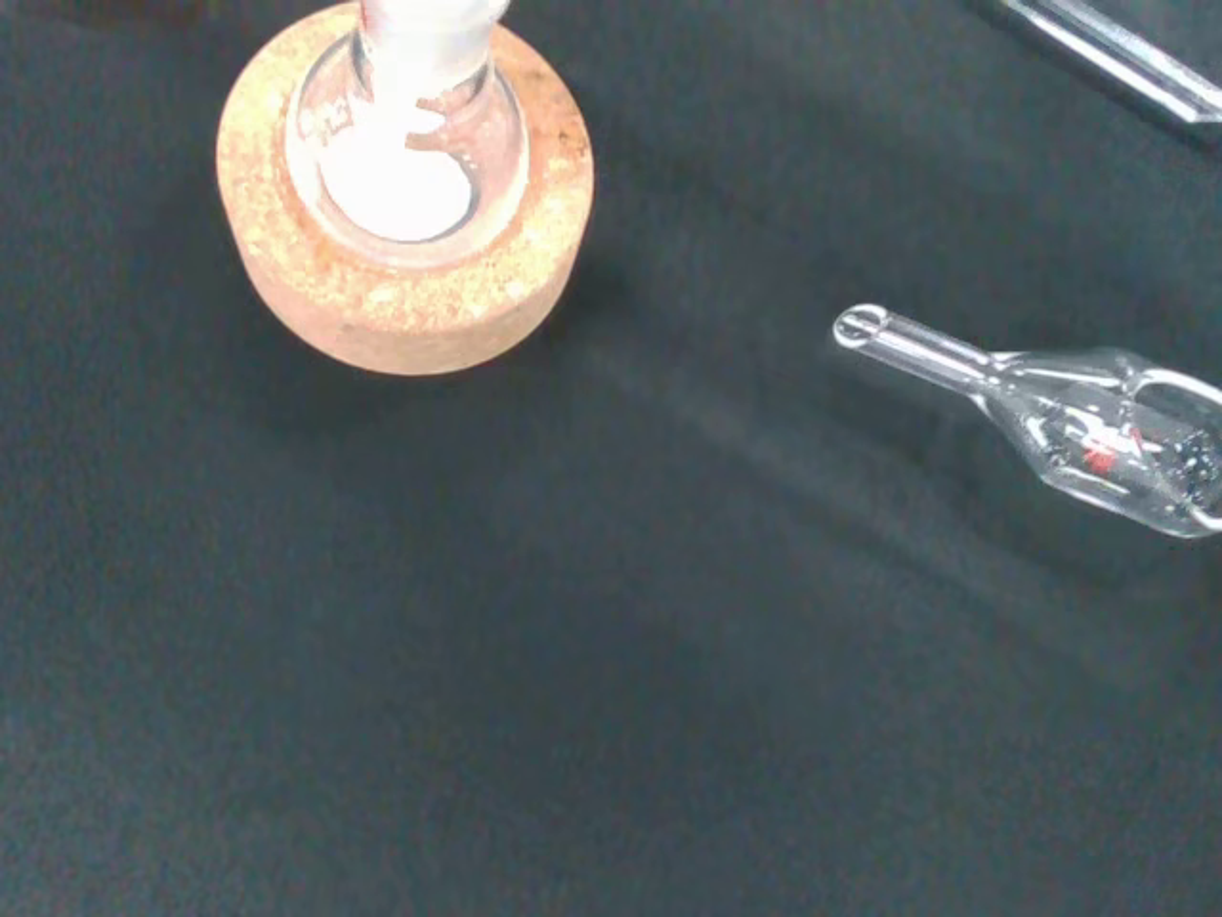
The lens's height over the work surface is 10.1 in.
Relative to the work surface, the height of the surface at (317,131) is 1.5 in.
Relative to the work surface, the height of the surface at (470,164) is 1.5 in.
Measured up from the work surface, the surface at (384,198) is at 1.4 in.
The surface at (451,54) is 2.9 in above the work surface.
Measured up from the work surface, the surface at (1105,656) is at 0.0 in.
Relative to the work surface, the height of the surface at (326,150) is 1.5 in.
